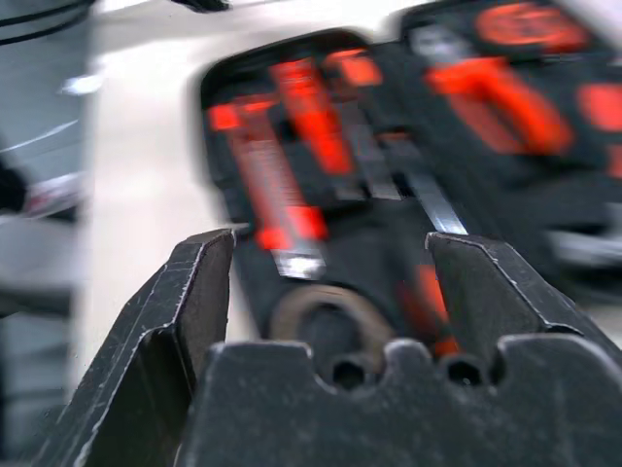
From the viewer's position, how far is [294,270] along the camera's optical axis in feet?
0.661

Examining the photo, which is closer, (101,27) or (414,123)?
(414,123)

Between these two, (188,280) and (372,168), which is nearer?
(188,280)

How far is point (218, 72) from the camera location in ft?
0.890

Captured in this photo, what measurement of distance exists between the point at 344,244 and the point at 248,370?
158 mm

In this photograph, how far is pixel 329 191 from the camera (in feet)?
0.734

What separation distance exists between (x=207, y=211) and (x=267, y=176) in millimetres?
46

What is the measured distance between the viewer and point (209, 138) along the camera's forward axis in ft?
0.820

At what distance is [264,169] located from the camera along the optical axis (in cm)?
23.4

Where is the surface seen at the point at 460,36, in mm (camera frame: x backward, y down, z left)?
(-273, -141, -110)

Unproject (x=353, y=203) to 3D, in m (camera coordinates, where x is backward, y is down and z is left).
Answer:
(-0.218, -0.016, -0.026)

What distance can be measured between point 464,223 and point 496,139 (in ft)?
0.200

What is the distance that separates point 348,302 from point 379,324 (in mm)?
19

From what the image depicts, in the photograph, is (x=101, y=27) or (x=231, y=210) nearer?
(x=231, y=210)

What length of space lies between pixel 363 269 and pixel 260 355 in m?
0.148

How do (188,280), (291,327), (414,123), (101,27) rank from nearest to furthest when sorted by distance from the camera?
1. (188,280)
2. (291,327)
3. (414,123)
4. (101,27)

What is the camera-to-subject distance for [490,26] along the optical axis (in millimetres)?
273

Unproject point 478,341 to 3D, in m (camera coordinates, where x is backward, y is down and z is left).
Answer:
(-0.078, 0.022, -0.035)

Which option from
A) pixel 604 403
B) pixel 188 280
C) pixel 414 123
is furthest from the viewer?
pixel 414 123

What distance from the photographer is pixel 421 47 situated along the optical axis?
0.898 ft

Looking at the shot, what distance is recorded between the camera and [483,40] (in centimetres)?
26.7

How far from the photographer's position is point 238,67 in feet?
0.901

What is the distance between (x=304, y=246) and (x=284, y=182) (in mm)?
45
